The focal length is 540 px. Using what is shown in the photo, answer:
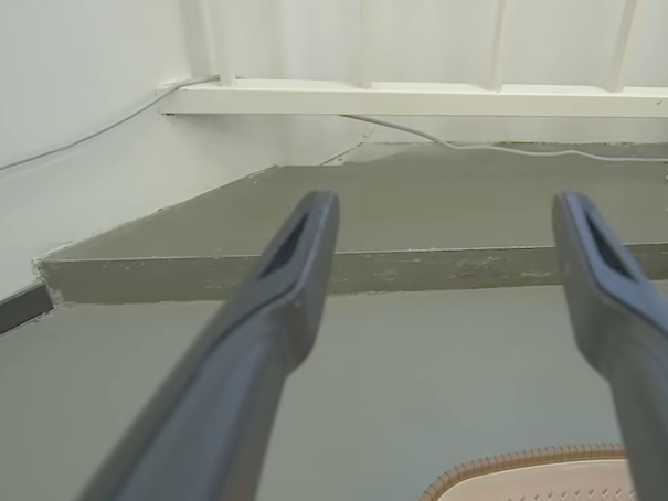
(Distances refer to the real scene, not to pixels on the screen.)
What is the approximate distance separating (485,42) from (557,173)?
275mm

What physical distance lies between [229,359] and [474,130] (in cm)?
97.7

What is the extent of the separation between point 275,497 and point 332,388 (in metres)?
0.135

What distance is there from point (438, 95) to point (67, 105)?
18.32 inches

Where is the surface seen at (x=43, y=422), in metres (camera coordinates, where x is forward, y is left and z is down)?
(0.660, 0.308, 0.181)

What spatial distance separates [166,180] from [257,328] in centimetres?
78.4

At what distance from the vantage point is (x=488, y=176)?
907 mm

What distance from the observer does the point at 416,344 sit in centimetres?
71.1

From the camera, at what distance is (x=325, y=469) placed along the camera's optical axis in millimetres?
595

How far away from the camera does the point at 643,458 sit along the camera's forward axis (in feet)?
0.219

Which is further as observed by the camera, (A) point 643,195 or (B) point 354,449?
(A) point 643,195

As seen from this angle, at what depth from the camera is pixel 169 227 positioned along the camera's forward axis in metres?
0.806

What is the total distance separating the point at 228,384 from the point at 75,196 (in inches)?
29.13

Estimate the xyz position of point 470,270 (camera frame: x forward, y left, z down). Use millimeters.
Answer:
(767, -196, 30)

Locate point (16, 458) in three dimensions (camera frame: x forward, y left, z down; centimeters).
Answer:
(62.6, 31.7, 20.8)

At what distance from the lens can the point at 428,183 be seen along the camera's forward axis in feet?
2.932

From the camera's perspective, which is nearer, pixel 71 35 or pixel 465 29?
pixel 71 35

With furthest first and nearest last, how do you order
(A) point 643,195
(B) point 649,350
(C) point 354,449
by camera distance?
(A) point 643,195, (C) point 354,449, (B) point 649,350

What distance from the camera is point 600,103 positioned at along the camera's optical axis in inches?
29.07

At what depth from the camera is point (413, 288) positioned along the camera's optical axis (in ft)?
2.573

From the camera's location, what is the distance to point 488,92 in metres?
0.740

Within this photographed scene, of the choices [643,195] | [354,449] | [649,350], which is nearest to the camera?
[649,350]

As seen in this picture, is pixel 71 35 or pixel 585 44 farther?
pixel 585 44
